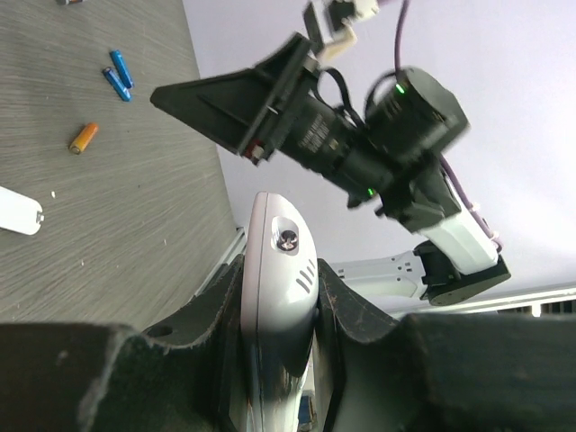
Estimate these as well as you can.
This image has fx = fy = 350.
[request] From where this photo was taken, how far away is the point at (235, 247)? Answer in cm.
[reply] Seen from the camera, the point at (235, 247) lies at a depth of 77.1 centimetres.
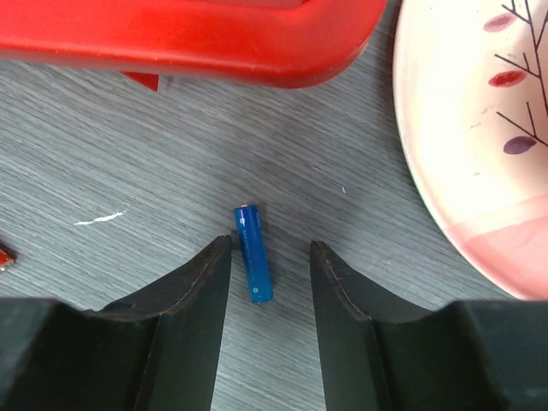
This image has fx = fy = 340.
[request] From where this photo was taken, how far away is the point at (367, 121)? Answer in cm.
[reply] Seen from the camera, the point at (367, 121) lies at a depth of 14.0 centimetres.
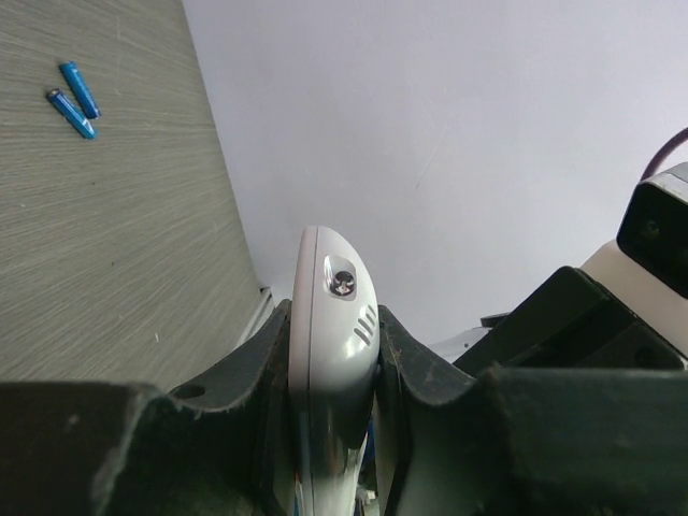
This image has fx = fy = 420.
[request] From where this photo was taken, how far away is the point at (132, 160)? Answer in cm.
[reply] Seen from the camera, the point at (132, 160) lies at a depth of 40.0 centimetres.
